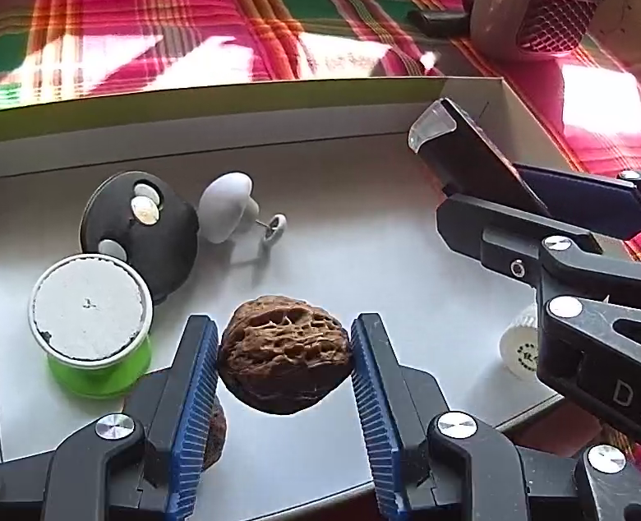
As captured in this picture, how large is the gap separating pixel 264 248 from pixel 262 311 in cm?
7.4

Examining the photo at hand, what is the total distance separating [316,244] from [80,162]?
9.9 cm

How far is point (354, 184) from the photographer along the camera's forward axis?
0.704 feet

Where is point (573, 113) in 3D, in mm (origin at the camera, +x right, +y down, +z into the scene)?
(178, -96, 311)

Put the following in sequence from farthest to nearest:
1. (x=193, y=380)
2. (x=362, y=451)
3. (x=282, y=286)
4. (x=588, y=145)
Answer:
1. (x=588, y=145)
2. (x=282, y=286)
3. (x=362, y=451)
4. (x=193, y=380)

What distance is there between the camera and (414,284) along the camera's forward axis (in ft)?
0.639

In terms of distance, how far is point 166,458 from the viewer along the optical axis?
75mm

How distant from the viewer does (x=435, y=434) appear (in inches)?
3.20

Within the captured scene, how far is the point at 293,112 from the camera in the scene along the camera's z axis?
20.3 cm

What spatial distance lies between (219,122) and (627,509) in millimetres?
183

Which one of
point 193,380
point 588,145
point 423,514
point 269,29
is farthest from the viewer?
point 588,145

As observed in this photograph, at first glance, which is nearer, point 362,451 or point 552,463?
point 552,463

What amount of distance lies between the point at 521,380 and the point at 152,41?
9.44 inches

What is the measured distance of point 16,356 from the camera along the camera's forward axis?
13.8 centimetres

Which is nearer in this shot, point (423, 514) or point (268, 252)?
point (423, 514)

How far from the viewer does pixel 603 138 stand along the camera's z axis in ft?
0.995

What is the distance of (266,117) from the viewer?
0.199m

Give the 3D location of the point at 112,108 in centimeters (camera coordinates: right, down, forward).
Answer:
(-7.5, -5.4, 16.6)

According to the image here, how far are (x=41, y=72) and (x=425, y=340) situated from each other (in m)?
0.212

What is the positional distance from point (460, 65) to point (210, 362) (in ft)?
0.886

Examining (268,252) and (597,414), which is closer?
(597,414)

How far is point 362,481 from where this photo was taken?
0.487 ft

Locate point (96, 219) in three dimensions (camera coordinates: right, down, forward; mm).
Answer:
(-69, -12, 145)
